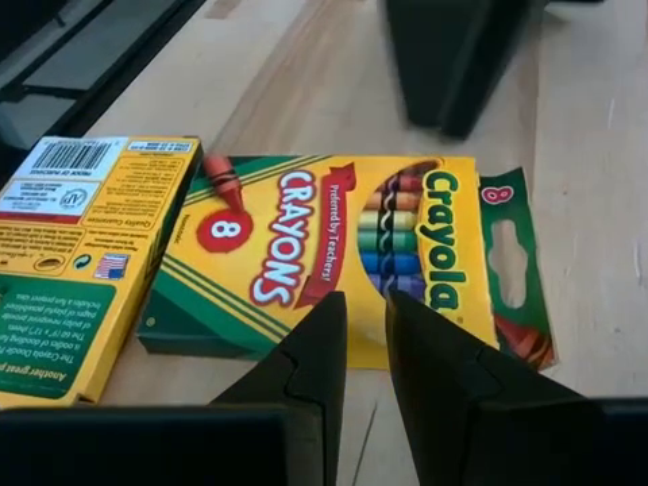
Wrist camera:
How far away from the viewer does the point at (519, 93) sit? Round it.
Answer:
About 18cm
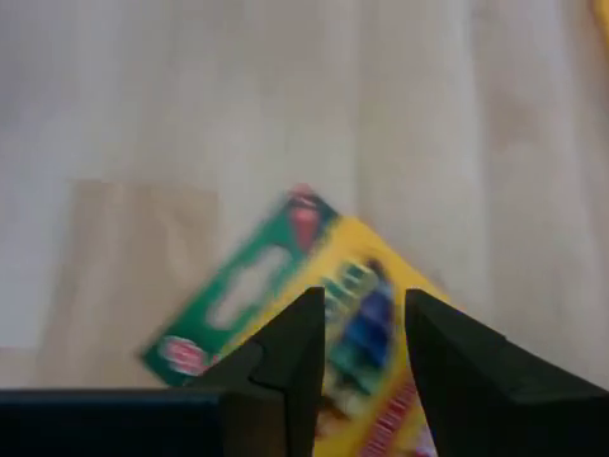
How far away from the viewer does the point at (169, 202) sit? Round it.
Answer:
About 13cm
